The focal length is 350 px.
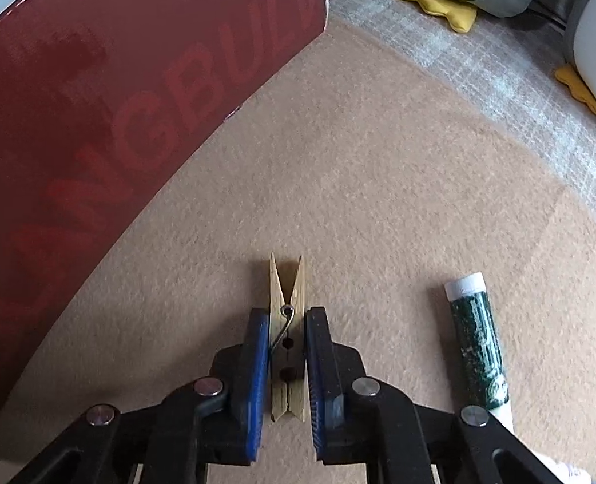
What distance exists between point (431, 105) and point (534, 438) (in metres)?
0.166

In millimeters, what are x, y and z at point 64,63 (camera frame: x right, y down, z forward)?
(-59, -45, 67)

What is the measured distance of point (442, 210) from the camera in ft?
0.466

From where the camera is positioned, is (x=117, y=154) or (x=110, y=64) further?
(x=117, y=154)

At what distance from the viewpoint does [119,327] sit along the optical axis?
0.128m

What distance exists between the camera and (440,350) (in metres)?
0.126

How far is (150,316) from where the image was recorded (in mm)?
130

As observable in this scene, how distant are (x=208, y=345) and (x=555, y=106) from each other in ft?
0.754

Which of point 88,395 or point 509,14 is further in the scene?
point 509,14

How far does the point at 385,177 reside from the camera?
146 mm

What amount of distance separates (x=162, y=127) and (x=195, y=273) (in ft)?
0.190

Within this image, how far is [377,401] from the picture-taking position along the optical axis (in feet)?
0.244

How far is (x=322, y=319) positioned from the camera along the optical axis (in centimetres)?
11.2

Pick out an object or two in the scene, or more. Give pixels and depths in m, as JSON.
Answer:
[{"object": "wooden clothespin", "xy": [286, 328], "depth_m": 0.118}, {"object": "green tube", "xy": [477, 345], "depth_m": 0.112}]

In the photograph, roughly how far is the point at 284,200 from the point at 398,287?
5.7 cm

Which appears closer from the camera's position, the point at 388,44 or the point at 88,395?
the point at 88,395

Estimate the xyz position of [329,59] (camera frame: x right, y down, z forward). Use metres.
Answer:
(0.017, -0.094, 0.166)

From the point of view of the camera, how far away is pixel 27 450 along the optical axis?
0.358 feet
